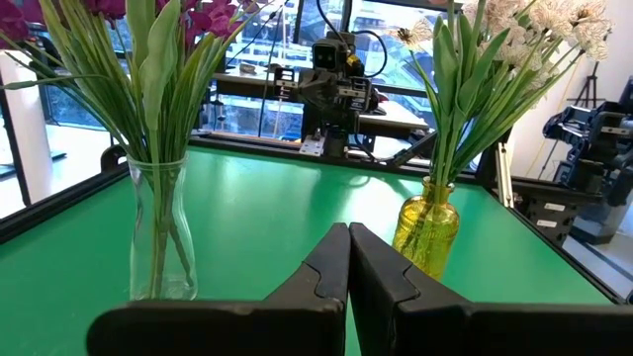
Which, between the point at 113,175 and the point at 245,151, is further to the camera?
the point at 245,151

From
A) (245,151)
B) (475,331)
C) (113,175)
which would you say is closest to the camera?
(475,331)

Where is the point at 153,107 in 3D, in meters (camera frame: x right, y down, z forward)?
(-0.118, -0.053, 0.226)

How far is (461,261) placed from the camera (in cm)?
45.9

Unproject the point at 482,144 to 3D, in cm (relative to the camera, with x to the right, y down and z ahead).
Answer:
(14.8, -3.3, 28.9)

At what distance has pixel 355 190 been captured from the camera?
65.8cm

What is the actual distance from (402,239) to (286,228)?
18.8 cm

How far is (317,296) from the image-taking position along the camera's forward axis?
2.36 inches

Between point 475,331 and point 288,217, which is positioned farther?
point 288,217

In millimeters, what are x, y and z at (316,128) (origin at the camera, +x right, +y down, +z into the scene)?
(-9, -152, 920)

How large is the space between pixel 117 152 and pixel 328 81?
0.415 m

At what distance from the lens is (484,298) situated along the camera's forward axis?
387mm

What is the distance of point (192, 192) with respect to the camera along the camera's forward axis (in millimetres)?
550

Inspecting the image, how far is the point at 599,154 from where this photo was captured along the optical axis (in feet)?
2.627

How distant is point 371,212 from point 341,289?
518mm

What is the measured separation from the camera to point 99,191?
0.505 metres

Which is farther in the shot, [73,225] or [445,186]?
[73,225]

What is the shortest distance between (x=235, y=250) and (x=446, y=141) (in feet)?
0.931

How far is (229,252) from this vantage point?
407mm

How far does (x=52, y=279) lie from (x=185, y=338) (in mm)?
393

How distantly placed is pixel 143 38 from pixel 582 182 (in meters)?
1.033

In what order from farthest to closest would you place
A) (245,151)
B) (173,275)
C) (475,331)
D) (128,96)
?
(245,151)
(173,275)
(128,96)
(475,331)

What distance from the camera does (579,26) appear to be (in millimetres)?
255
